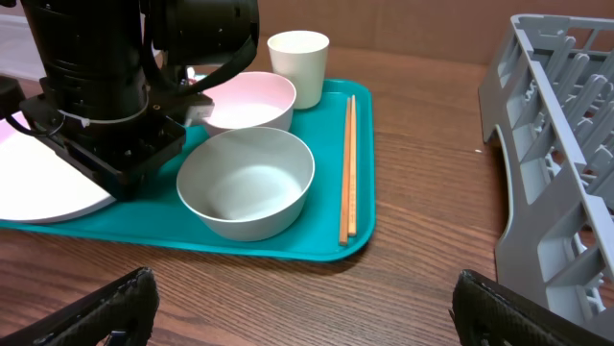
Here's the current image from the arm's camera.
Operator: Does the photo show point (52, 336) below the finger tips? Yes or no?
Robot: Yes
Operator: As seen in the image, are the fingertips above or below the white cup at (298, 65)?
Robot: Below
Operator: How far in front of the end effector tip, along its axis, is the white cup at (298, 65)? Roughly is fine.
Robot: 33 centimeters
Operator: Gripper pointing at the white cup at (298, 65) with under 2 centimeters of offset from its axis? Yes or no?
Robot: No
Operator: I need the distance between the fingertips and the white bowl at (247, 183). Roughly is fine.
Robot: 24 centimeters
